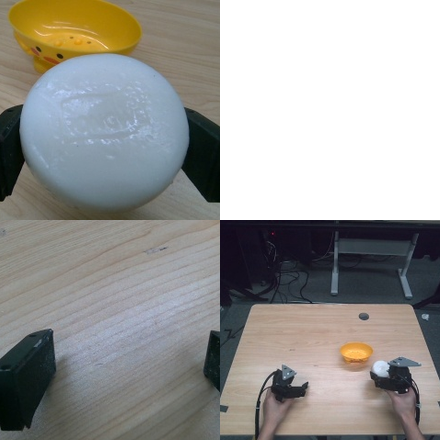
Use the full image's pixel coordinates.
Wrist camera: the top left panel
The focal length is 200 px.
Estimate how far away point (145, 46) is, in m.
0.232
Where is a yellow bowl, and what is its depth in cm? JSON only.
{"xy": [75, 29], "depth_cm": 21.3}
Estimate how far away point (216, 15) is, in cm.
25.6
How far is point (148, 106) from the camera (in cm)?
7.5
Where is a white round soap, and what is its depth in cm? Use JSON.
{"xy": [106, 127], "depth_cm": 7.2}
